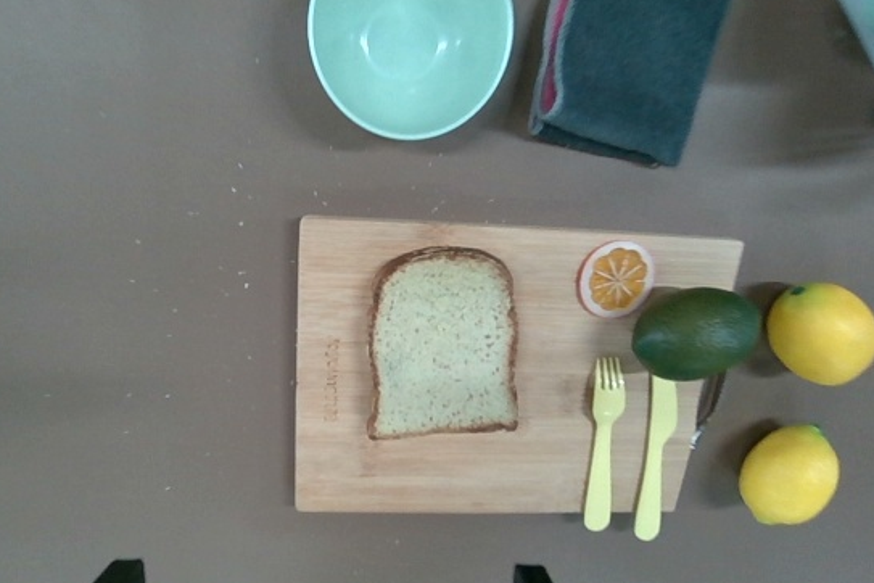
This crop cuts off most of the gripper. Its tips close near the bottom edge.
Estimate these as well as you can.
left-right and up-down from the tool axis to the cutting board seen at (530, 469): right: 14.2cm / down: 7.7cm
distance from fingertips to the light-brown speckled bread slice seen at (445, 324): 31.1cm
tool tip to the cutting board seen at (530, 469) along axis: 34.2cm
